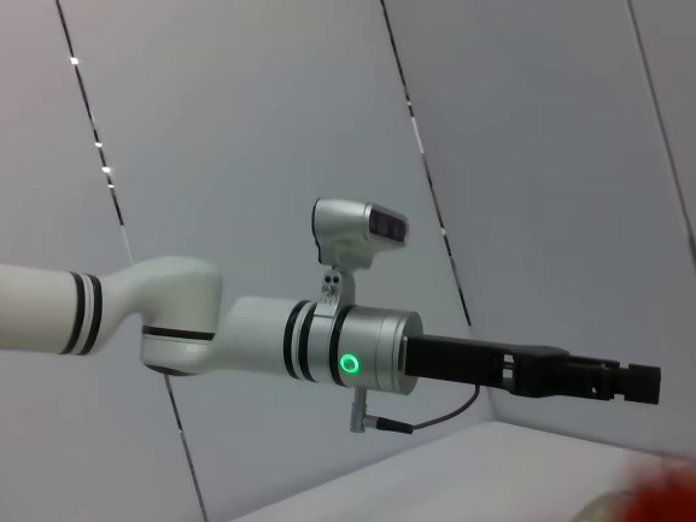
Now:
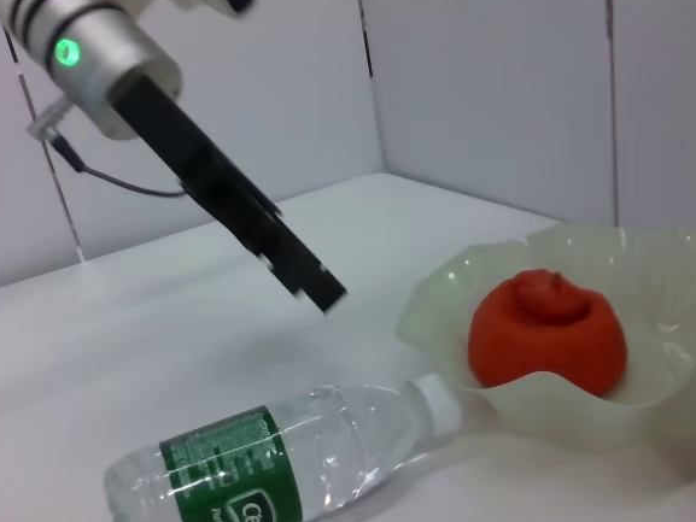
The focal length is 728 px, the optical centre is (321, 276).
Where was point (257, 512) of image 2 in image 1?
out of view
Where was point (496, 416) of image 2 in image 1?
out of view
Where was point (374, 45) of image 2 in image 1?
[472, 303]
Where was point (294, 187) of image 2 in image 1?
[408, 440]
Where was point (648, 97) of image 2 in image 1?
out of view
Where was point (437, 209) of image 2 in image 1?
[558, 456]
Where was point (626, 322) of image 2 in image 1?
out of view
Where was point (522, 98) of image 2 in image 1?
[628, 343]
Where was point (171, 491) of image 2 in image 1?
out of view
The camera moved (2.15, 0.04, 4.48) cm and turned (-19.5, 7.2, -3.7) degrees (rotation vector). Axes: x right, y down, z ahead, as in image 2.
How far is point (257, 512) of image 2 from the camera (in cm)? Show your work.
Match in image 1: out of view, so can't triangulate
Depth ~ 33.9 cm
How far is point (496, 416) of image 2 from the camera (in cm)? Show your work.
Match in image 1: out of view, so can't triangulate
Depth ~ 42.0 cm
